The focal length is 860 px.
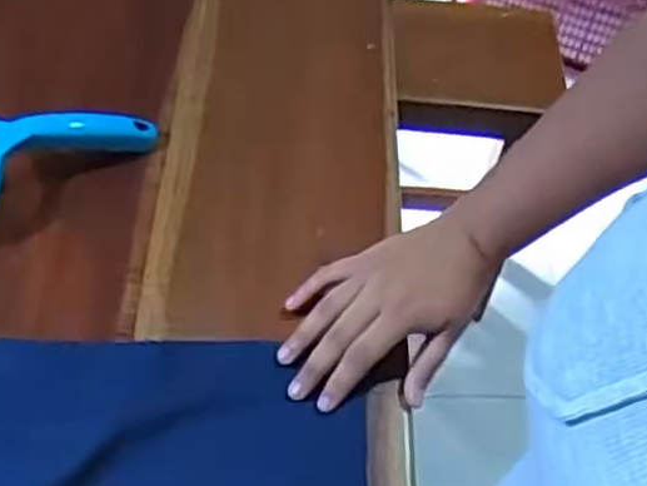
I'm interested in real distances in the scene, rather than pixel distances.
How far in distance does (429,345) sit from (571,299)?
1.075 ft

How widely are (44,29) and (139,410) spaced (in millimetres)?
458

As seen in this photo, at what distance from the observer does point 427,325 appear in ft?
1.863

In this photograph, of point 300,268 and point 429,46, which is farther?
point 429,46

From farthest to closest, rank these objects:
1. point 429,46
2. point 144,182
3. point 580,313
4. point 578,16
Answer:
point 578,16
point 429,46
point 144,182
point 580,313

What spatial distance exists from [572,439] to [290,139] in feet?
2.001

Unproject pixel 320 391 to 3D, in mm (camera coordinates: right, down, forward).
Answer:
(-2, 97, 563)

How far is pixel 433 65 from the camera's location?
1.270 m

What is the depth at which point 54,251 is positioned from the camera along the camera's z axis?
2.115 ft

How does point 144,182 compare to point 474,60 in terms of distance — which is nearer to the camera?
point 144,182

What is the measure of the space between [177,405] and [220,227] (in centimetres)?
13.9

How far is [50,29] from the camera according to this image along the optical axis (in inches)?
33.17

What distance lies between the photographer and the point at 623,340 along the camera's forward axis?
0.222 meters

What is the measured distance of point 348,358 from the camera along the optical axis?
56.0cm

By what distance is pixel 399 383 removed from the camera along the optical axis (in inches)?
22.96

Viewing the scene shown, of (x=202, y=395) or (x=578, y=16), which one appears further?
(x=578, y=16)

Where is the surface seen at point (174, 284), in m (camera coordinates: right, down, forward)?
(-0.107, 0.030, 0.616)

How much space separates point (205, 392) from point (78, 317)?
0.145 metres

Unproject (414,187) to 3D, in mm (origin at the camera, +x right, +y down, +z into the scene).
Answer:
(173, -105, 1625)

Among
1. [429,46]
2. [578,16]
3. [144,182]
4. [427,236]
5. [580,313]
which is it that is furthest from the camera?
[578,16]

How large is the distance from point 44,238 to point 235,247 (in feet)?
0.475

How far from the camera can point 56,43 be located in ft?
2.791

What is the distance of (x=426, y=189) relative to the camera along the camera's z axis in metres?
1.614
